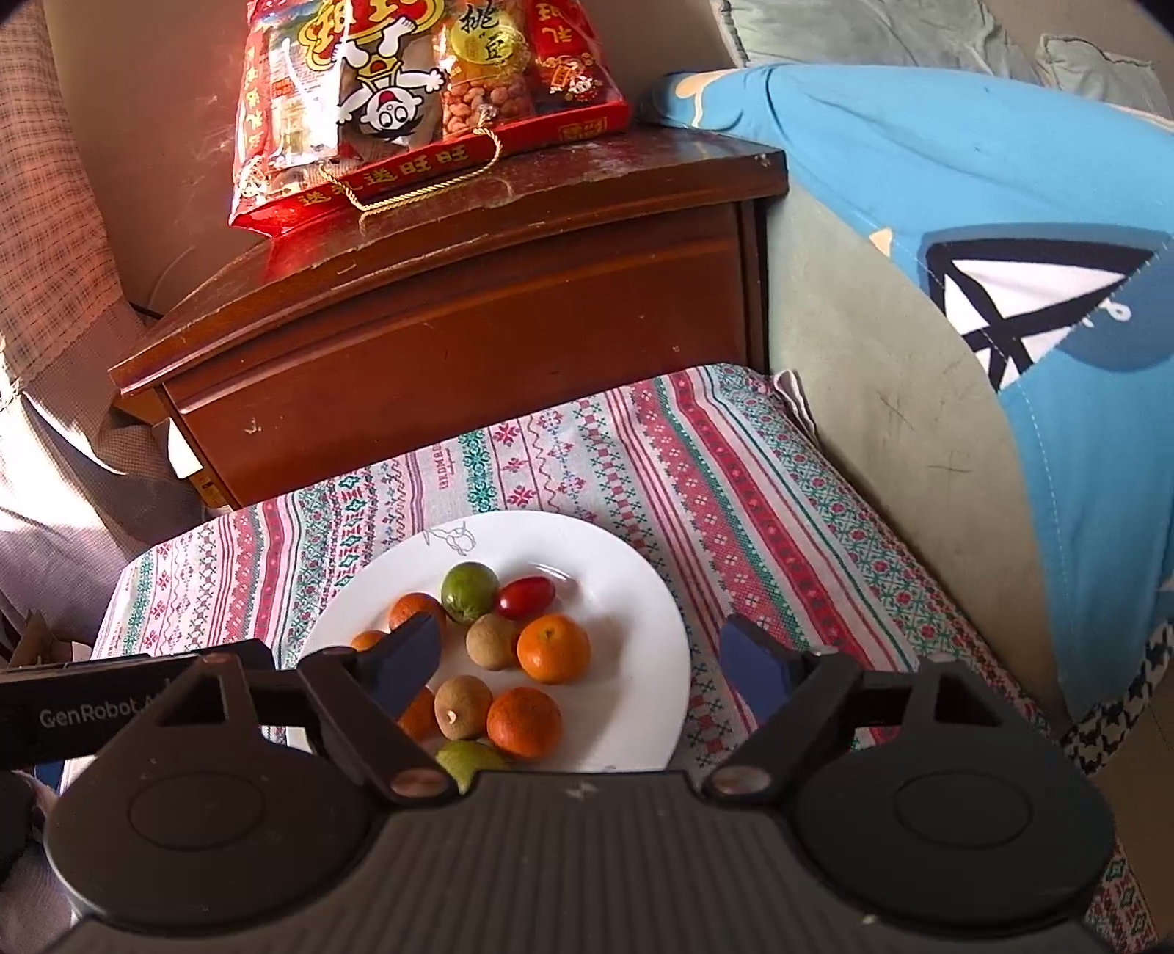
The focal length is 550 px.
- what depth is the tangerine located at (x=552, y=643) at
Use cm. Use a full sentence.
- The tangerine located at (x=552, y=643) sits 22.9cm from the camera.
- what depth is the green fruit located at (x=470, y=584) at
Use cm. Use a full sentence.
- The green fruit located at (x=470, y=584) sits 26.1cm from the camera.
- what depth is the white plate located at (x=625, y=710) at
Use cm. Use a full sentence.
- The white plate located at (x=625, y=710) sits 21.9cm from the camera.
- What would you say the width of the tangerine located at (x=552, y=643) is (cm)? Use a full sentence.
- The true width of the tangerine located at (x=552, y=643) is 3.3cm.
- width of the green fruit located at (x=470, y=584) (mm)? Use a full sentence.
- To grasp the green fruit located at (x=470, y=584), the gripper must open about 27mm.
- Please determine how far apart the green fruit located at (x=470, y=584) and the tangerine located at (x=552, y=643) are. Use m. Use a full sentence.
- As the crow flies, the green fruit located at (x=470, y=584) to the tangerine located at (x=552, y=643) is 0.056m.
